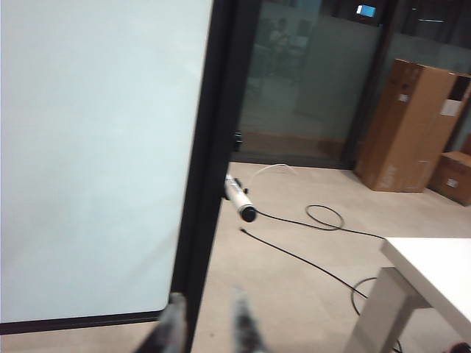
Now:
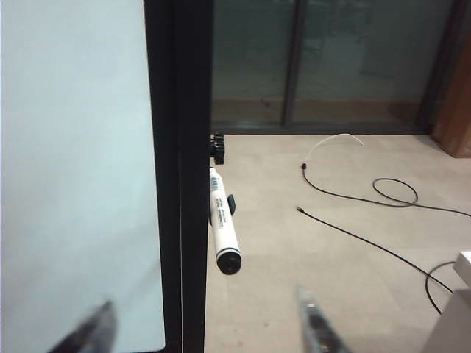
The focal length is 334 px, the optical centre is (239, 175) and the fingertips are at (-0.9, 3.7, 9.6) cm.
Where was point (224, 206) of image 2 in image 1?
[234, 183]
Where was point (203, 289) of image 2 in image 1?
[209, 250]
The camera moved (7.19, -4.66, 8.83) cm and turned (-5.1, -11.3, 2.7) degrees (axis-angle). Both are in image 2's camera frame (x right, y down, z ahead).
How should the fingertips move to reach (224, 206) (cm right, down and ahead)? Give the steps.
Match in image 1: (234, 183)
Lens distortion: small
Without the rotation = (234, 183) rotated by (5.1, 11.3, -2.7) degrees = (300, 152)
Disparity in x = 300 - 224 = 76 px
Pixels from centre = 300 - 239 = 61 px
Depth = (focal length · move right - pixels from centre · move ahead) / disparity = (334 · 7.19 - 61 · 8.83) / 76 = (2401.46 - 538.63) / 76 = 1862.83 / 76 = 24.5 cm
Right of the camera = (x - centre x) · depth / focal length = (224 - 239) · 24.5 / 334 = -1.1 cm
Down from the camera = (y - centre y) · depth / focal length = (206 - 175) · 24.5 / 334 = 2.3 cm
From the fingertips = (right, down, depth) - fingertips = (-1.1, 2.3, 24.5) - (-0.9, 3.7, 9.6) = (-0.2, -1.4, 14.9) cm
Between the fingers? no
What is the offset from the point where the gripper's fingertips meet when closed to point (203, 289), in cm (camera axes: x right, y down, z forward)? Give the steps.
Match in image 1: (209, 250)
Lens distortion: small
Without the rotation = (209, 250) rotated by (5.1, 11.3, -2.7) degrees = (278, 219)
Disparity in x = 278 - 203 = 75 px
Pixels from centre = 278 - 239 = 39 px
Depth = (focal length · move right - pixels from centre · move ahead) / disparity = (334 · 7.19 - 39 · 8.83) / 75 = (2401.46 - 344.37) / 75 = 2057.09 / 75 = 27.4 cm
Right of the camera = (x - centre x) · depth / focal length = (203 - 239) · 27.4 / 334 = -3.0 cm
Down from the camera = (y - centre y) · depth / focal length = (289 - 175) · 27.4 / 334 = 9.4 cm
From the fingertips = (right, down, depth) - fingertips = (-3.0, 9.4, 27.4) - (-0.9, 3.7, 9.6) = (-2.1, 5.7, 17.8) cm
Between the fingers? no
